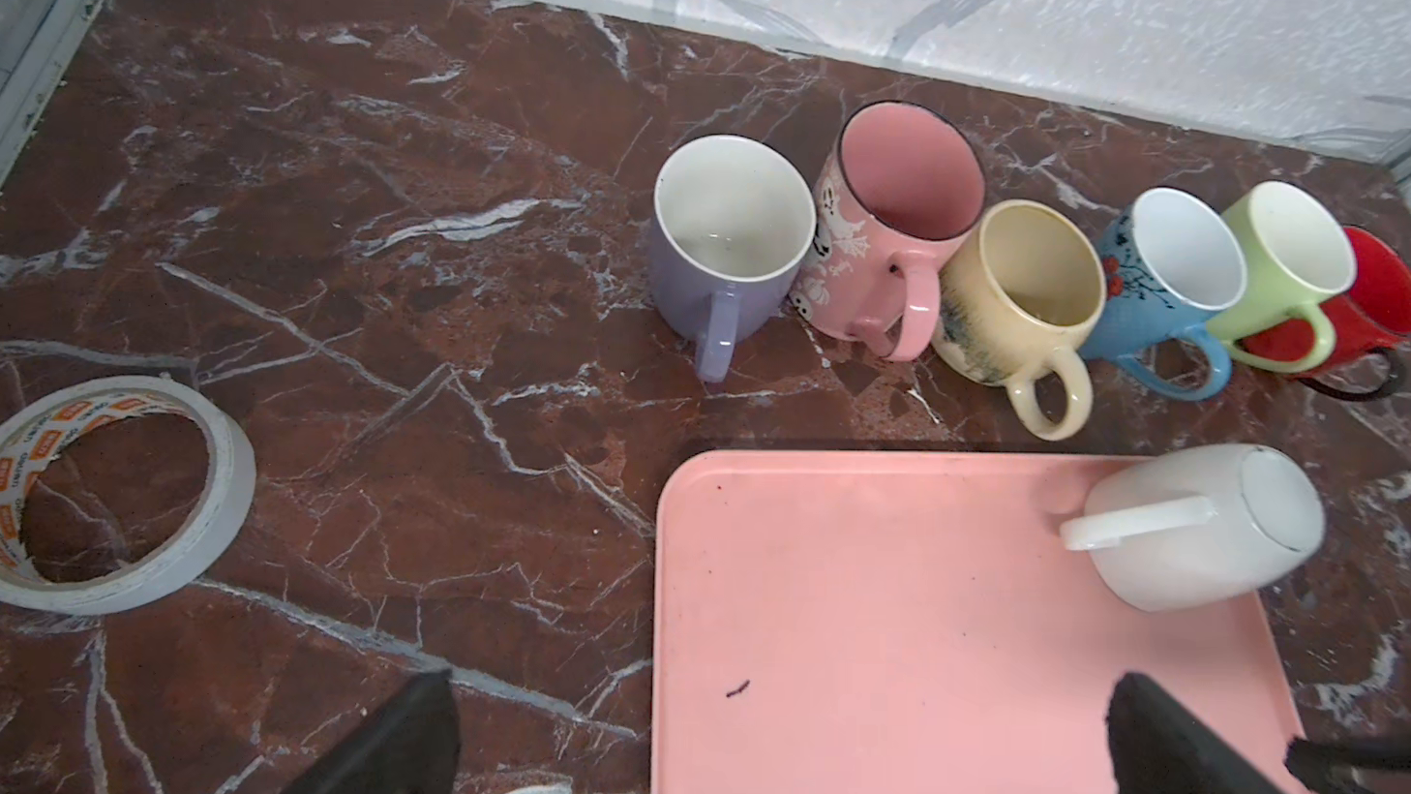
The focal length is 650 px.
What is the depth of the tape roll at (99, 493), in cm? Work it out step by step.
Actual span ≈ 9.5 cm
Edges: (101, 379), (101, 613)
Span in the image = 613 − 379 = 234 px
Depth = focal length × actual span / span in the image = 650 × 9.5 / 234 = 26.4 cm
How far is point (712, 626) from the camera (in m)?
0.335
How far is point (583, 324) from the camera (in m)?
0.388
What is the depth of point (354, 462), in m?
0.325
